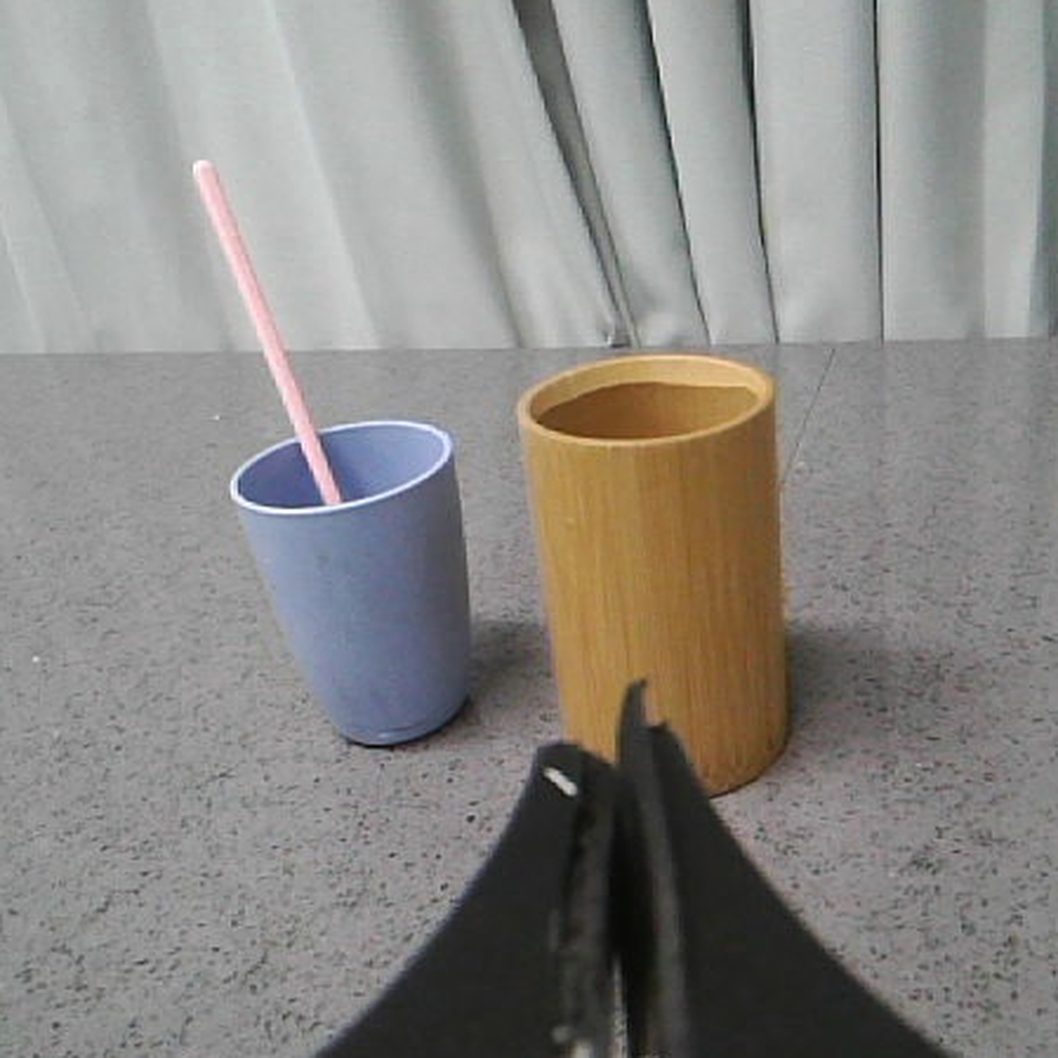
Because of the pale pink chopstick at column 248, row 283, which side of the frame is the risky lane, left or right?
Left
If this photo were flipped top-to-bottom, would the blue cup at column 364, row 573 be to the left or right of the bamboo cup at column 651, row 467?
Left
If a strip of tape covers one side edge of the picture far enough to hide the bamboo cup at column 651, row 467 but not the pale pink chopstick at column 248, row 283, which edge is it on: right or left?
Right
Sorting by position in the frame with the highest in the image listed first, which of the bamboo cup at column 651, row 467 or the pale pink chopstick at column 248, row 283 comes first?
The pale pink chopstick
